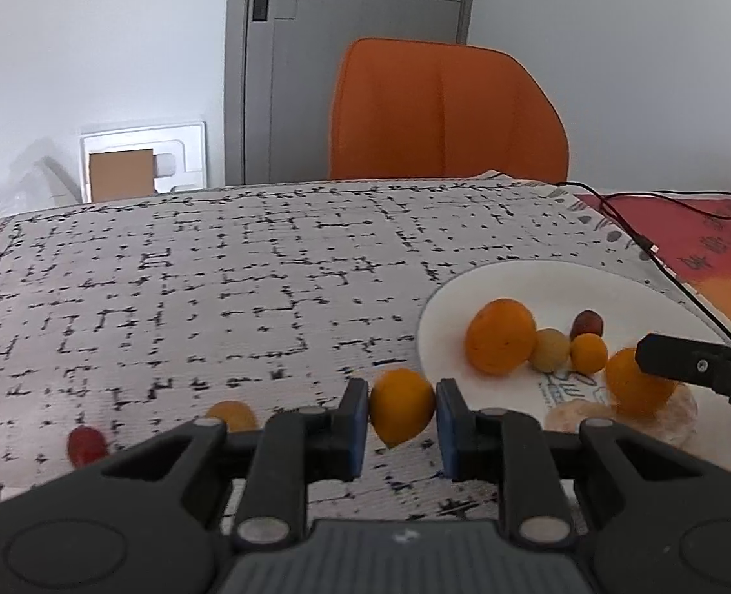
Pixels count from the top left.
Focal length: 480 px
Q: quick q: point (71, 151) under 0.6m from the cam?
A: no
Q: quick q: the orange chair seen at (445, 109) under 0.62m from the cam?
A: no
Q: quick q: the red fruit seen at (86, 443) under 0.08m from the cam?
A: no
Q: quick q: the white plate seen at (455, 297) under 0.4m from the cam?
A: yes
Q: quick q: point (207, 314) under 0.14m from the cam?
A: no
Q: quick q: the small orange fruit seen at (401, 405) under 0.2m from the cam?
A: yes
